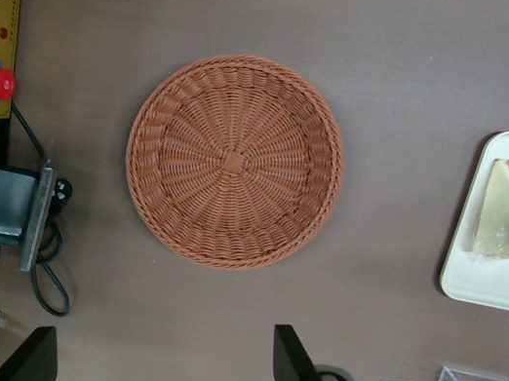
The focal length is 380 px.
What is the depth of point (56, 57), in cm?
54.1
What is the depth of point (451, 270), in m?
0.579
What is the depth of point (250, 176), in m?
0.549
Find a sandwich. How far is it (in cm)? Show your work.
Location: (500, 222)
Edge pixels: (499, 159), (499, 257)
Span in pixels = 257 - 159 = 98 px
Actual span ≈ 14.8 cm
Distance = focal length · actual span / span in pixels = 380 · 14.8 / 98 = 57.4 cm
